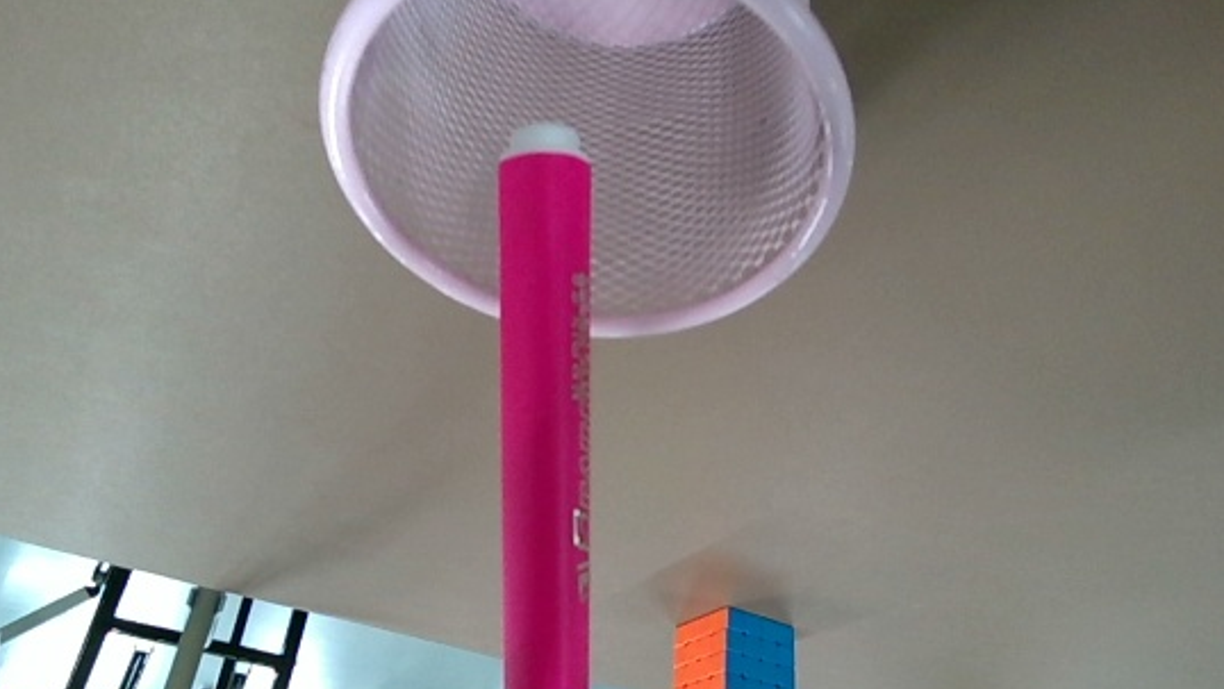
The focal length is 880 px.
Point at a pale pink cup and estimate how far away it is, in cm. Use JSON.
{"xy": [588, 105], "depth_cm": 21.1}
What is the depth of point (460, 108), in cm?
18.7
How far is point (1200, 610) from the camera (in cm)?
52.7
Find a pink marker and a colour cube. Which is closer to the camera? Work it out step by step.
Pink marker: pixel (544, 403), depth ≈ 13.6 cm
Colour cube: pixel (733, 660), depth ≈ 56.0 cm
Comparison: 13.6 < 56.0
Closer: pink marker
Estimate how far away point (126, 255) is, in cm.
31.7
